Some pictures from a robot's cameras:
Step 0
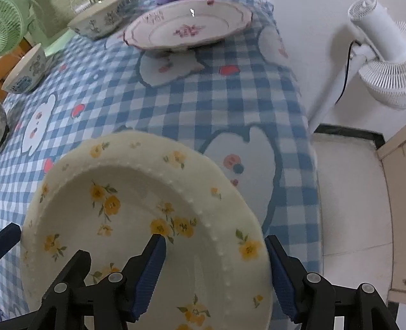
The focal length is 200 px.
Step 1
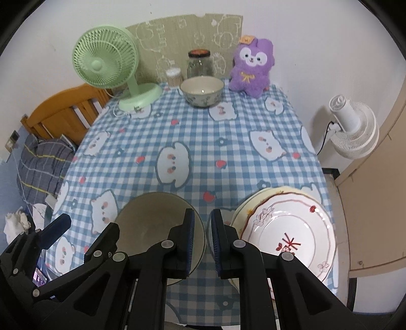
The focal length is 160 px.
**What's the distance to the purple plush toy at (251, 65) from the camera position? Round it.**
38cm

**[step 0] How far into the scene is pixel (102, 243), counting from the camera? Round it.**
12cm

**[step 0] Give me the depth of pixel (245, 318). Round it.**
7cm

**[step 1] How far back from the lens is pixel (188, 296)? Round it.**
20cm

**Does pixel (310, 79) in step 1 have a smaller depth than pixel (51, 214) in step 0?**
No

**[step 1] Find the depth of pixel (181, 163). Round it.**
34cm

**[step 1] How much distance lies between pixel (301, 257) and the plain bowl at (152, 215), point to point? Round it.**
25cm

